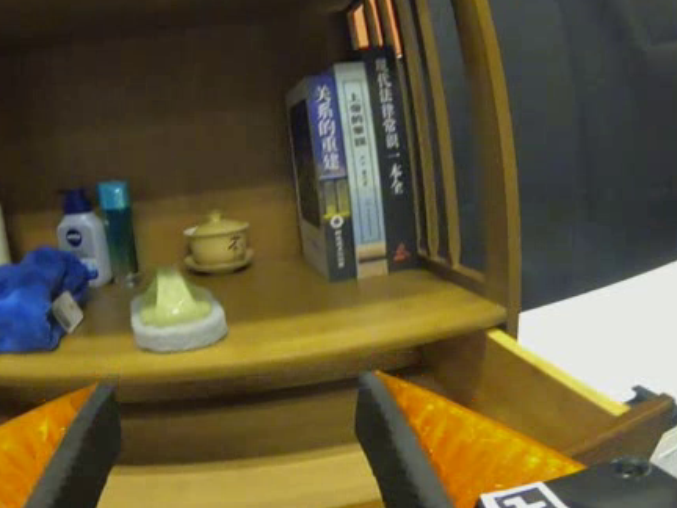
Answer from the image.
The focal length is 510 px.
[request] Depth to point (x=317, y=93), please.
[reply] 48.5 cm
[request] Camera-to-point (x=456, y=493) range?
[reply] 9.6 cm
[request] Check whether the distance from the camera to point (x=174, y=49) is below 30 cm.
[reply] no
